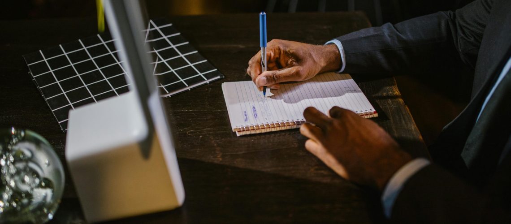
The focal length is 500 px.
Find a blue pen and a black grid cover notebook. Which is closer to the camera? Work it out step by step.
Blue pen: at (263, 43), depth ~ 75.1 cm
Black grid cover notebook: at (107, 72), depth ~ 83.5 cm
Depths: 75.1 < 83.5
Closer to the camera: blue pen
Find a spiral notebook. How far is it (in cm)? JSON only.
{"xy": [291, 103], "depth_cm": 76.0}
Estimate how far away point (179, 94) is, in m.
0.792
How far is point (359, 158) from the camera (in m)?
0.648
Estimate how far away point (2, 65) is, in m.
0.870
